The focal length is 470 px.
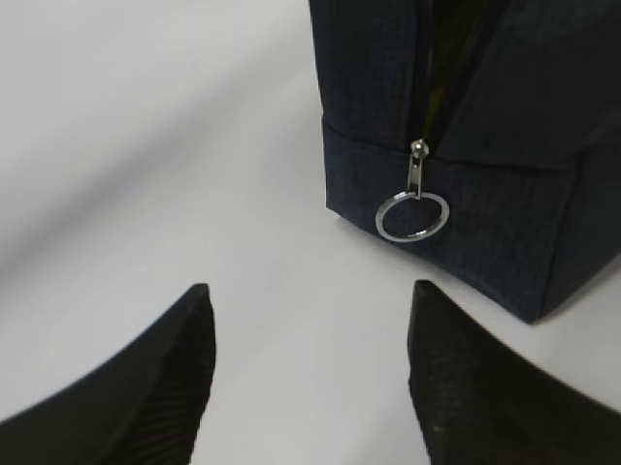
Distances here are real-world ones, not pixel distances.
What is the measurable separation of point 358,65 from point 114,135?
27.4cm

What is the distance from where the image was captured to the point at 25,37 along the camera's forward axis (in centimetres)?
50.6

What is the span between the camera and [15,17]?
0.538 meters

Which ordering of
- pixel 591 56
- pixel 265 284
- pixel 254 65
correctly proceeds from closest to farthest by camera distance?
1. pixel 591 56
2. pixel 265 284
3. pixel 254 65

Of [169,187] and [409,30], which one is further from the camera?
[169,187]

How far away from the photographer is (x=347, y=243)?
0.273 metres

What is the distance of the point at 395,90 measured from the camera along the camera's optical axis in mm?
168

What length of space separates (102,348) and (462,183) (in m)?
0.209

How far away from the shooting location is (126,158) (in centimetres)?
35.9

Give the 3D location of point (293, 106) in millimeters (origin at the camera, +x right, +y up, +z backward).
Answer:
(-15, 83, -360)

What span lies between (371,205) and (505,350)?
141 mm

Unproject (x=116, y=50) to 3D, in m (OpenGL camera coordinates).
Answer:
(-0.185, 0.156, -0.454)

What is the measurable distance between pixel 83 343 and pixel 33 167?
0.176 metres

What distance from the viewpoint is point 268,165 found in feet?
1.069

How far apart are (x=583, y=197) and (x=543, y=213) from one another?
0.015 m

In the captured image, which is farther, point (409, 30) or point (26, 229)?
point (26, 229)

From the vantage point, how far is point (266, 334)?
248 millimetres

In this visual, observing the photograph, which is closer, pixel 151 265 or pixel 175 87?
pixel 151 265

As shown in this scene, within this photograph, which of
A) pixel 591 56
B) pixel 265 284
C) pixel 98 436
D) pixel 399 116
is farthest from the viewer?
pixel 265 284

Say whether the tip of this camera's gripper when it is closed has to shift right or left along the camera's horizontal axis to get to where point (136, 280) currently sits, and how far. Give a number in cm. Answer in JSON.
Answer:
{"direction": "left", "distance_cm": 10.5}

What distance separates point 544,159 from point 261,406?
0.163 meters

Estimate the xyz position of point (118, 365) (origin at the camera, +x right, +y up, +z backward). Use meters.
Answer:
(-0.033, -0.026, -0.082)

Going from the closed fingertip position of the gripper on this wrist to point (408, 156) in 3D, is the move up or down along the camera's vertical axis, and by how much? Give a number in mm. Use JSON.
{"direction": "up", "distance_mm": 49}

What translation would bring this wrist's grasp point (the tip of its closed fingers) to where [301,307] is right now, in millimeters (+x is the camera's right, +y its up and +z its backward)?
(-5, -24, -133)

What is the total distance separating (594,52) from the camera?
0.411 feet

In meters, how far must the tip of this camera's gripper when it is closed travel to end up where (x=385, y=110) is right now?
0.089

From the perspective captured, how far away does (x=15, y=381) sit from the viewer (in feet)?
0.863
